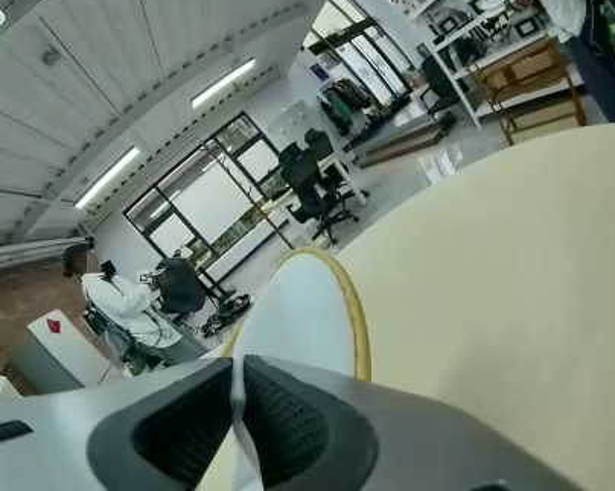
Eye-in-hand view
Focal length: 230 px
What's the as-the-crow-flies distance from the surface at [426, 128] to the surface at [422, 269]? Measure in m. 3.55
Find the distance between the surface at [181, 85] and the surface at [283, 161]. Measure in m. 1.74
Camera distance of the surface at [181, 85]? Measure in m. 2.27
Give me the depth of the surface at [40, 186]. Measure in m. 1.50
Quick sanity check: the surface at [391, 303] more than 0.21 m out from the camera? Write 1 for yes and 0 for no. 1
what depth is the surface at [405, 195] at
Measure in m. 2.49
